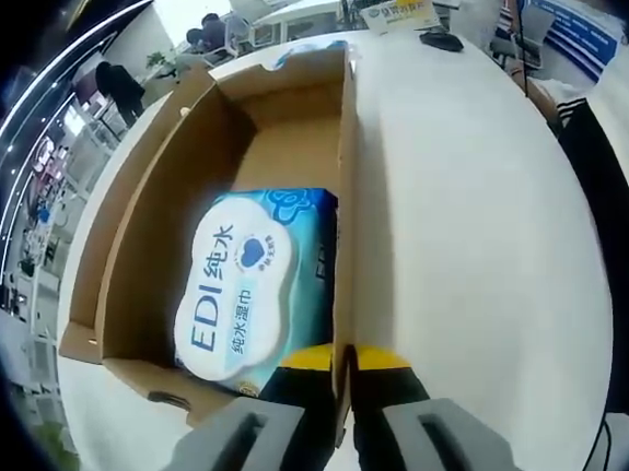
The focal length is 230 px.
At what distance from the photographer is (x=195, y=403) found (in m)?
0.08

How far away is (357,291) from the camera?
15.8 centimetres

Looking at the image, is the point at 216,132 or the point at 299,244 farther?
the point at 216,132

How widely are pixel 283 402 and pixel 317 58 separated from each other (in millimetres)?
261

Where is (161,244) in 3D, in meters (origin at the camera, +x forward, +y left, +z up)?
(0.155, 0.123, -0.006)

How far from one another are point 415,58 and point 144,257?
0.48 m

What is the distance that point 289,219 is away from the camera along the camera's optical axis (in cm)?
13.6

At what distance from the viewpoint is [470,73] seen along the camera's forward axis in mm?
251

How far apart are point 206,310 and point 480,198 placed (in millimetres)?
223

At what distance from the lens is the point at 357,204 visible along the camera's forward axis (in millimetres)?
189

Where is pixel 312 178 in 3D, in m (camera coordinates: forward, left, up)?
(0.212, 0.003, 0.053)

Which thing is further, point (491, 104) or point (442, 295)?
point (491, 104)

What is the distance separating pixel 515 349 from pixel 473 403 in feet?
0.17

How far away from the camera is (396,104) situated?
240mm

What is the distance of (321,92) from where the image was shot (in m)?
0.22

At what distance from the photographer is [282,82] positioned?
0.689 feet

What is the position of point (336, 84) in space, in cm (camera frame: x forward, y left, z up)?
(20.7, -1.9, 16.0)

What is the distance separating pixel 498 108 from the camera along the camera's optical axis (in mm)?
203

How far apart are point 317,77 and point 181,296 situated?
24.6 centimetres

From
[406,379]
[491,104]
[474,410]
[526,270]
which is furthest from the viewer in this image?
[491,104]

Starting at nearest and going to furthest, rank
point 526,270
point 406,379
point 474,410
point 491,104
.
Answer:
point 406,379, point 474,410, point 526,270, point 491,104

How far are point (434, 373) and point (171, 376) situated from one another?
169mm

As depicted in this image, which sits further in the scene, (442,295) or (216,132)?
(216,132)
